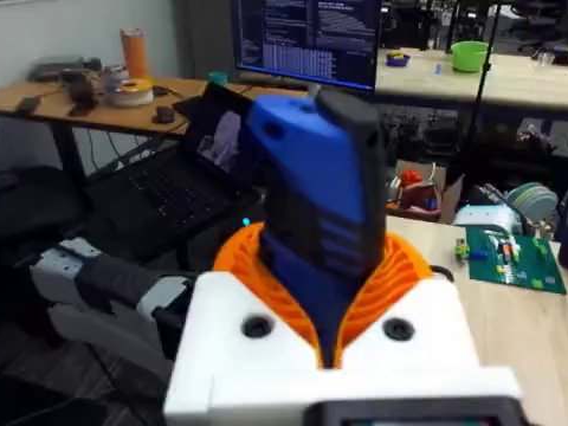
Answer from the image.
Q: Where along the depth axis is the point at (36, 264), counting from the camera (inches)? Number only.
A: 19.1
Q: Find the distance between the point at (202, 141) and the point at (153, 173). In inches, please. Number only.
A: 5.5
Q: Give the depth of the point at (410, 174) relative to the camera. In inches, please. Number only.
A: 46.4
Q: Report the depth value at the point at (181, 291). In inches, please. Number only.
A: 17.4
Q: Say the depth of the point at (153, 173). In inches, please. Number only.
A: 41.7
